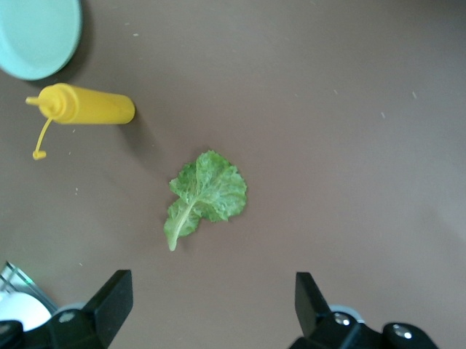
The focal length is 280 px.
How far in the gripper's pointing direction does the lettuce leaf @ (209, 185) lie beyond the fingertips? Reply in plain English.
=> Roughly 28.5cm ahead of the tips.
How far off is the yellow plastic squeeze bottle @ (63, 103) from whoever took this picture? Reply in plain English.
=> Looks like 33.2cm.
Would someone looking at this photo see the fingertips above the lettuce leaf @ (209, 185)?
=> No.
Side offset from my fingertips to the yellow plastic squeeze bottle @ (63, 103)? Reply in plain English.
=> I'd say 19.1cm to the left.
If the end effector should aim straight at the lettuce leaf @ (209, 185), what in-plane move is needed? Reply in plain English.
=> Shift 2.6cm to the left and 1.1cm up.
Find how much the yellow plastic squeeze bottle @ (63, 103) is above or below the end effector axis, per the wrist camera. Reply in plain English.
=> I'd say 12.5cm up.
